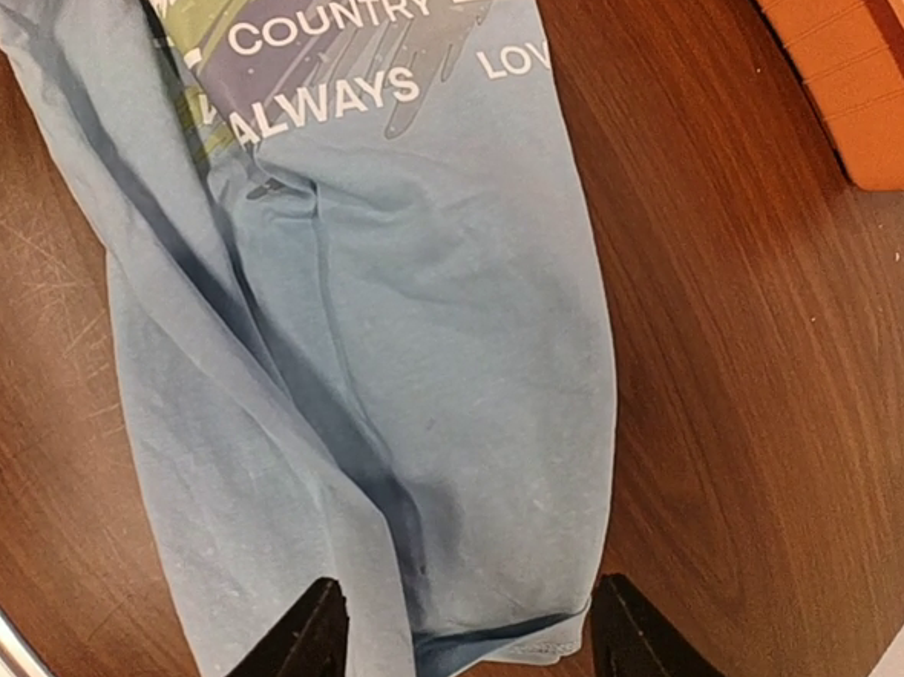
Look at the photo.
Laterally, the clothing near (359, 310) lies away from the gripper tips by three centimetres left.
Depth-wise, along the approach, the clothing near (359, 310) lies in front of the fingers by eight centimetres.
